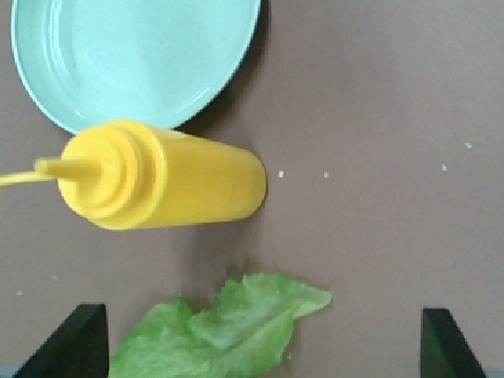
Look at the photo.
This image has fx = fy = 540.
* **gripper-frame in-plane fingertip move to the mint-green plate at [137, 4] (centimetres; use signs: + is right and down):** (-11, -12)
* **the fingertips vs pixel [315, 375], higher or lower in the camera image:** higher
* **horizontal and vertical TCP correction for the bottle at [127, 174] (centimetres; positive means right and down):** (-6, -3)
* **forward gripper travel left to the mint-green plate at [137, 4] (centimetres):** 25
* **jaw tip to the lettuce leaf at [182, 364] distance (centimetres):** 21
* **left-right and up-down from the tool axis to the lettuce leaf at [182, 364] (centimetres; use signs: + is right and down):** (-6, 11)
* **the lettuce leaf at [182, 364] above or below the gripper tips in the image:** below
